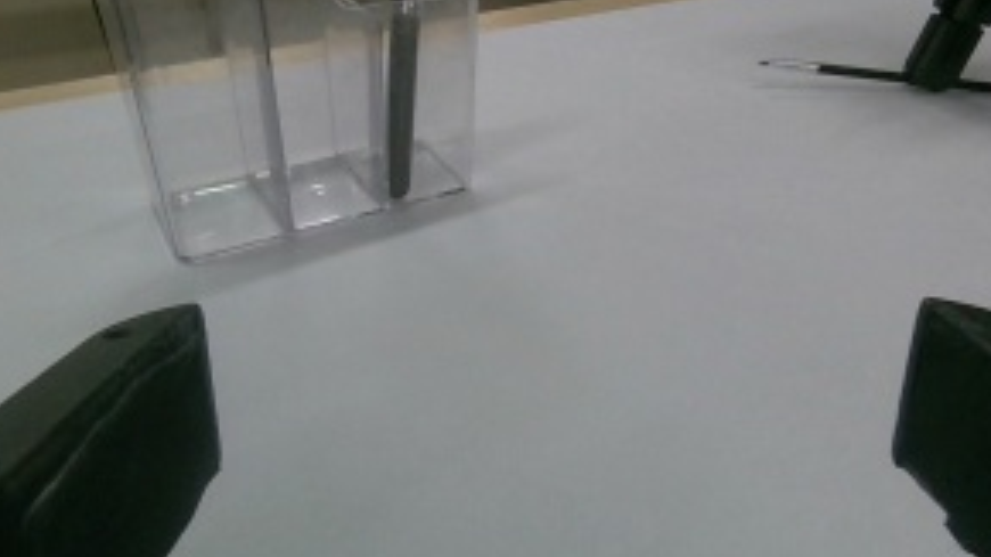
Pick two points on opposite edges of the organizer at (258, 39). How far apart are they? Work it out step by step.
Real span ≈ 12.6 cm
Edge pixels: (133, 107), (475, 13)
Span in the image = √((475 − 133)² + (107 − 13)²) = 355 px
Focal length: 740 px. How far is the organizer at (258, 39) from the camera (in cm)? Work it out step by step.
Depth = focal length × real span / span in the image = 740 × 12.6 / 355 = 26.3 cm
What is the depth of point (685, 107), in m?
0.408
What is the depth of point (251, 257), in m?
0.279
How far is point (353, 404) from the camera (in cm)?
21.9
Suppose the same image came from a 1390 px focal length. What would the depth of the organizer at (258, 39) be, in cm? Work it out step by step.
Depth = focal length × real span / span in the image = 1390 × 12.6 / 355 = 49.3 cm
